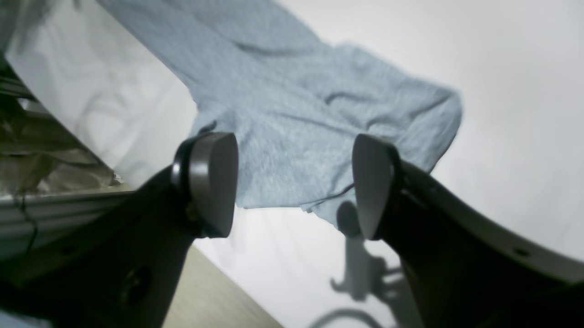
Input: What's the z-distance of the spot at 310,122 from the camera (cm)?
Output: about 36.5 cm
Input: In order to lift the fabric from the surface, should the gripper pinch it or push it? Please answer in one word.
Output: Pinch
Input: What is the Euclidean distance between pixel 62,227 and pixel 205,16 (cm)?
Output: about 38.7 cm
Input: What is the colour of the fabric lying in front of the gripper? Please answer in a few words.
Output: Muted greyish blue
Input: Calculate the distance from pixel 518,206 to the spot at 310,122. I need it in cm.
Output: about 27.9 cm
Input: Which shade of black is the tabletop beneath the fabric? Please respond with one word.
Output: White
